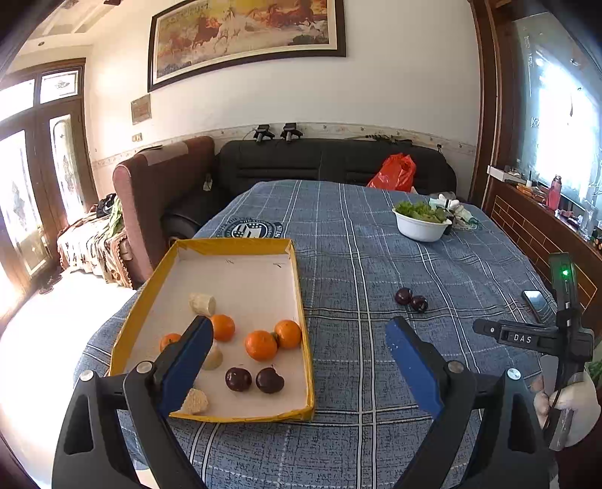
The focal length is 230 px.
<question>Please tell me the depth of the spot at pixel x=482, y=261 as seen from the camera.
(A) 79cm
(B) 10cm
(C) 40cm
(D) 20cm</question>
<answer>(C) 40cm</answer>
<question>how far away is the spot at pixel x=415, y=420 from the camera in this shot
(A) 18cm
(B) 8cm</question>
<answer>(A) 18cm</answer>
<question>Let me check the distance from the spot at pixel x=482, y=261 to the spot at pixel x=482, y=275.
(A) 7cm
(B) 2cm
(C) 1cm
(D) 4cm</question>
<answer>(D) 4cm</answer>
<question>what's the gap in depth from the spot at pixel x=295, y=198 to the spot at pixel x=234, y=99
(A) 375cm
(B) 87cm
(C) 779cm
(D) 181cm</question>
<answer>(B) 87cm</answer>
<question>Please tell me the depth of the spot at pixel x=326, y=272 as seen from the camera.
(A) 28cm
(B) 59cm
(C) 41cm</question>
<answer>(C) 41cm</answer>
<question>In this picture, how far from the camera is the spot at pixel x=111, y=195?
(A) 108cm
(B) 182cm</question>
<answer>(B) 182cm</answer>
<question>Estimate depth: the spot at pixel x=482, y=275.
(A) 23cm
(B) 38cm
(C) 14cm
(D) 8cm</question>
<answer>(B) 38cm</answer>
<question>Estimate, in the real 3D scene, the distance from the spot at pixel x=111, y=195 to the spot at pixel x=234, y=99.
(A) 298cm
(B) 164cm
(C) 90cm</question>
<answer>(B) 164cm</answer>
